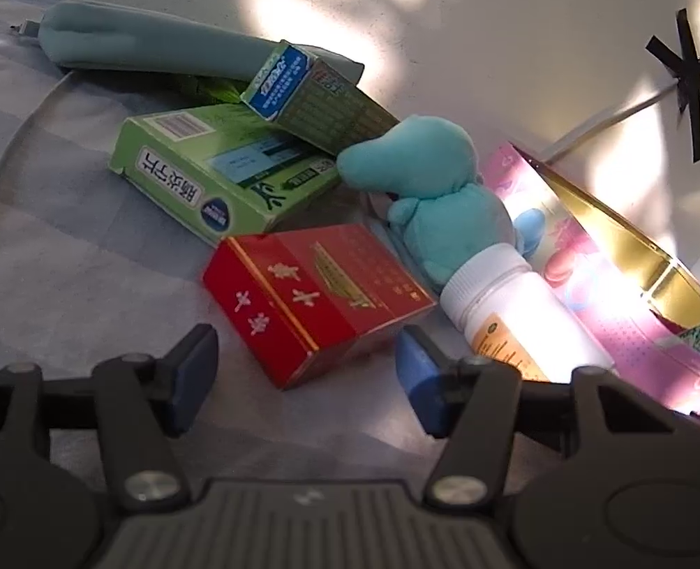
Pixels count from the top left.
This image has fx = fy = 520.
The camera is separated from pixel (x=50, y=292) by 149 millimeters.
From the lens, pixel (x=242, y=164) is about 223 millimeters away.
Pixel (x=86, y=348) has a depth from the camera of 144 millimeters.
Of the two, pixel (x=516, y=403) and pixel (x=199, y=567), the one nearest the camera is pixel (x=199, y=567).
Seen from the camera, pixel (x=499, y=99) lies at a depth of 482 millimeters.
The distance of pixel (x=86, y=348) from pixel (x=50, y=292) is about 24 millimeters.
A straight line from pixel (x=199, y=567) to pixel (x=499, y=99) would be 509 millimeters long.
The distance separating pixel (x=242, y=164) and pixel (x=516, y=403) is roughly 171 millimeters.
